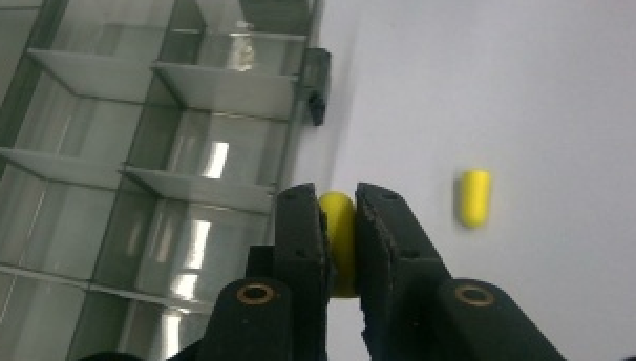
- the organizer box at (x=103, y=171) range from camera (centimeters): 19
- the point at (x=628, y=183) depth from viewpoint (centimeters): 21
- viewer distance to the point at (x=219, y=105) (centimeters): 23
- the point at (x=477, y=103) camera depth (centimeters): 23
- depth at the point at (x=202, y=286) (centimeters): 21
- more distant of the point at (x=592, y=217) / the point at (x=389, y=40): point at (x=389, y=40)
